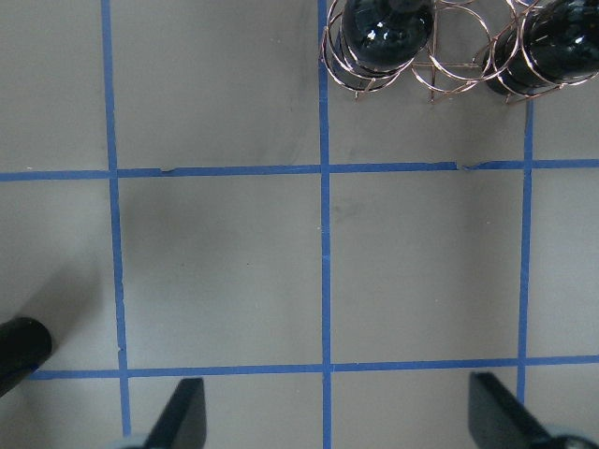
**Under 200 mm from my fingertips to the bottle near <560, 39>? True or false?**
False

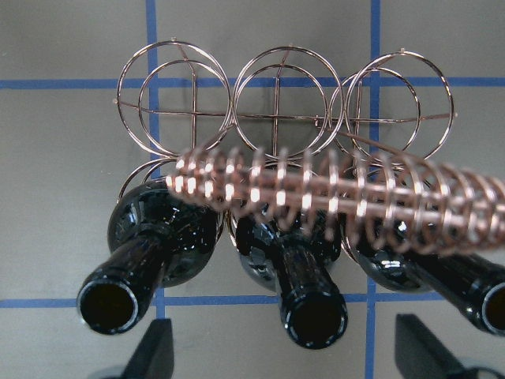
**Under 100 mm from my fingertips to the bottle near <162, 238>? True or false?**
True

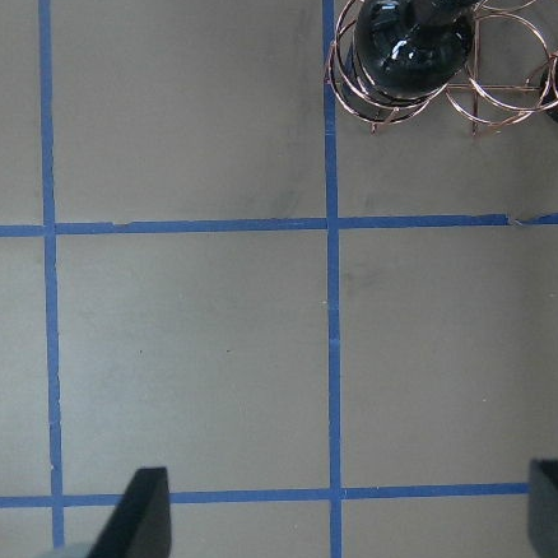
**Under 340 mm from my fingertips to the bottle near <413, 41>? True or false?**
True

